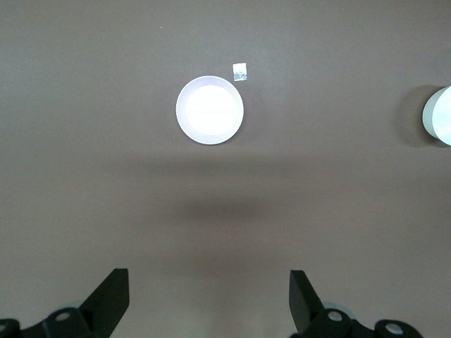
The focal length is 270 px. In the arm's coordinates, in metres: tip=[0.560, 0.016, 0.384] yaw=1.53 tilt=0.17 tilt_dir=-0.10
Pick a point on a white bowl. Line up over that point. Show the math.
White bowl: pixel (208, 107)
Spot straight below the gripper: (224, 152)
Offset right in the image ≈ -0.027 m
Offset up in the image ≈ 0.089 m
Image right, in the arm's axes = (cos(yaw), sin(yaw)) = (cos(1.53), sin(1.53)) = (0.041, 0.999)
Image up, in the arm's axes = (-sin(yaw), cos(yaw)) = (-0.999, 0.041)
Move = offset right × image right + offset up × image up = -0.027 × (0.041, 0.999) + 0.089 × (-0.999, 0.041) = (-0.090, -0.023) m
Goal = tip + move = (0.560, 0.016) + (-0.090, -0.023) = (0.470, -0.007) m
Length of the move = √((-0.090)² + (-0.023)²) = 0.093 m
Already lined up (within 0.02 m)? 0.093 ≥ 0.02, so no
